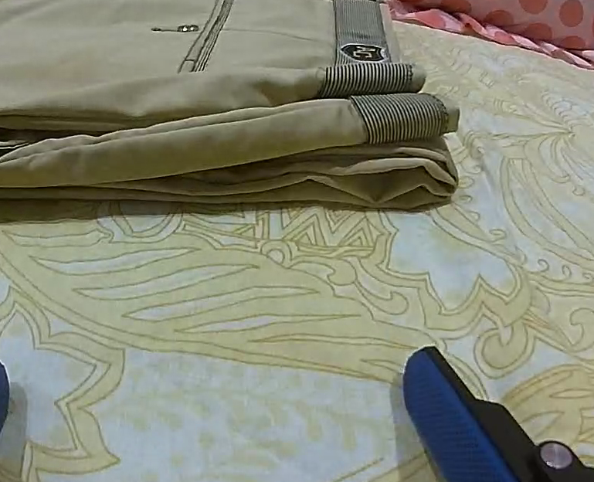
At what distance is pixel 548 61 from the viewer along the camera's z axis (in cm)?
33.5

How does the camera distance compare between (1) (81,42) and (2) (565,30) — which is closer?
(1) (81,42)

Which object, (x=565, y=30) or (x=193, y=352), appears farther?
(x=565, y=30)

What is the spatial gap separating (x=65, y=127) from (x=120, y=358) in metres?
0.082

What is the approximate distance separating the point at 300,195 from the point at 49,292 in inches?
3.26

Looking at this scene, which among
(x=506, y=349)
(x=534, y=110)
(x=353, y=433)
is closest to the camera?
(x=353, y=433)

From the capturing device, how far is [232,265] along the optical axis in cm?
12.9

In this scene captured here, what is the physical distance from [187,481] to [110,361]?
35 mm

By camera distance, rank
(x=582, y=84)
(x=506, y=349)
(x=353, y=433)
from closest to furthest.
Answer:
(x=353, y=433) < (x=506, y=349) < (x=582, y=84)

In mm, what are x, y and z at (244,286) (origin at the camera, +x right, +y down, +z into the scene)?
(-14, 12, 124)

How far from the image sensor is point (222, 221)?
5.59 inches

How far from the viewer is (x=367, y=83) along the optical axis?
15.7 cm

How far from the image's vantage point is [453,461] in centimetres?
8.1

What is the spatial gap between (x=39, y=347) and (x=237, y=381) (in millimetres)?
48

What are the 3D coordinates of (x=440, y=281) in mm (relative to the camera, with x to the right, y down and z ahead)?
(42, 12, 134)

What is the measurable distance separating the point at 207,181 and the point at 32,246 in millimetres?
58

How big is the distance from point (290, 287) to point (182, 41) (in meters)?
0.126

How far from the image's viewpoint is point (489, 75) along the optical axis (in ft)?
0.909

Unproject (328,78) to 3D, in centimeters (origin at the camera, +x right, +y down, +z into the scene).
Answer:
(1.2, -5.5, 15.4)

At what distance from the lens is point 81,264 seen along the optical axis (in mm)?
122

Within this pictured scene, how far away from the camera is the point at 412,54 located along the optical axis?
0.282 meters

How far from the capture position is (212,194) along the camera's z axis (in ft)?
0.481
